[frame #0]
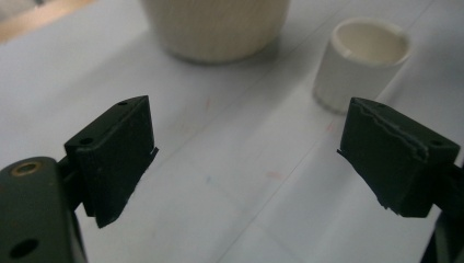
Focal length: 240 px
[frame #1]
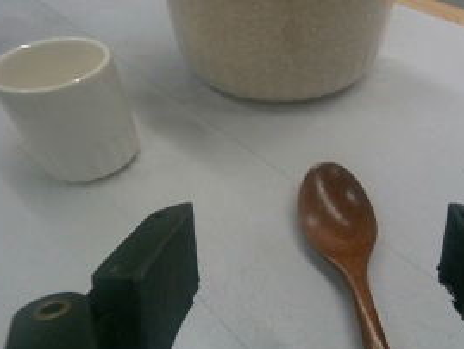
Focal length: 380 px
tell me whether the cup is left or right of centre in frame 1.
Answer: left
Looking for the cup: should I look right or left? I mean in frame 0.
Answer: right
